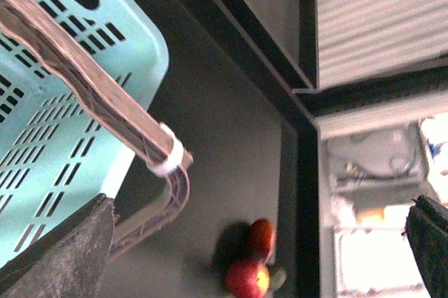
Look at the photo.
1. Must the end effector translate rightward to align with the basket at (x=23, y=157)? Return a boolean.
false
2. Camera distance of the basket?
Approximately 371 mm.
